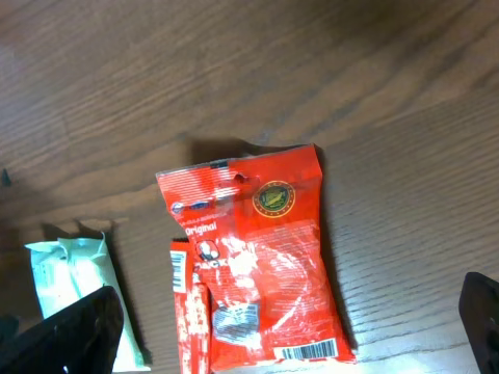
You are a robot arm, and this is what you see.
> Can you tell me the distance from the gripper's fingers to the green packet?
25.4 cm
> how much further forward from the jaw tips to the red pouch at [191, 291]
13.8 cm
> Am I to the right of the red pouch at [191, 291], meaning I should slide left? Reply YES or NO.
YES
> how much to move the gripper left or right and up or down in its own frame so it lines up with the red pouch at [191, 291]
left: 7.3 cm; down: 11.8 cm
